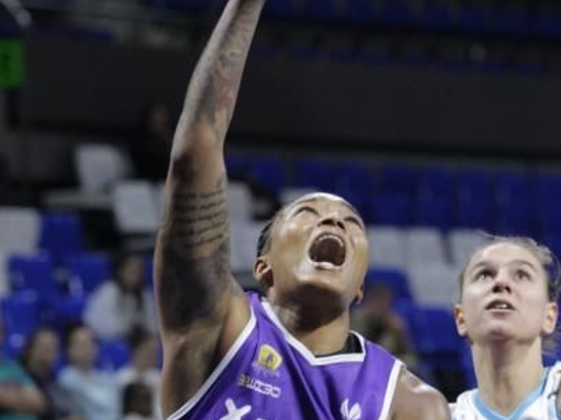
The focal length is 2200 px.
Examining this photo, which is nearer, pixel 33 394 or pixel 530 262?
pixel 530 262

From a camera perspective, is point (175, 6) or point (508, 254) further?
point (175, 6)

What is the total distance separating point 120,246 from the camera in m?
16.5

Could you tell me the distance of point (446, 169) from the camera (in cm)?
1980

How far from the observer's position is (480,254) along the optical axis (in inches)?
200

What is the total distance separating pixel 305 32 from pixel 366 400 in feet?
56.9

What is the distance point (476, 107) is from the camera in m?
20.8

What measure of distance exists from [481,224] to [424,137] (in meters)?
2.41

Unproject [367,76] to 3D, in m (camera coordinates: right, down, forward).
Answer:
(0.80, -1.23, 20.11)

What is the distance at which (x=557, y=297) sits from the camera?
5214 mm

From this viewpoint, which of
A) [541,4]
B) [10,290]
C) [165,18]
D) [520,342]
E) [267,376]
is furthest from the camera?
[541,4]

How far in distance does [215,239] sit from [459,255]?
13209 millimetres

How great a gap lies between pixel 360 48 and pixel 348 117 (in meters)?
1.92

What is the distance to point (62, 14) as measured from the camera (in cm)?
1949

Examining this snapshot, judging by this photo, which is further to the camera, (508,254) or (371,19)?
(371,19)

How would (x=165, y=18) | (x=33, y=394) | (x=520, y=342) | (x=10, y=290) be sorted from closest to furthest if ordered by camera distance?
(x=520, y=342) < (x=33, y=394) < (x=10, y=290) < (x=165, y=18)

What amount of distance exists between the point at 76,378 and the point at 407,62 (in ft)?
29.1

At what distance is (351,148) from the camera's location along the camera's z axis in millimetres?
20189

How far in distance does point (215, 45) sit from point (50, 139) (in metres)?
13.9

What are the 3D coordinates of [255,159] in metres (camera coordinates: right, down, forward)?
(-0.21, -0.41, 17.96)

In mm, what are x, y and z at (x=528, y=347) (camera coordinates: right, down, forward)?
(572, 319, 5045)

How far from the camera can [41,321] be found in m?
13.7

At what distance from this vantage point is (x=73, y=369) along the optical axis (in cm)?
1247
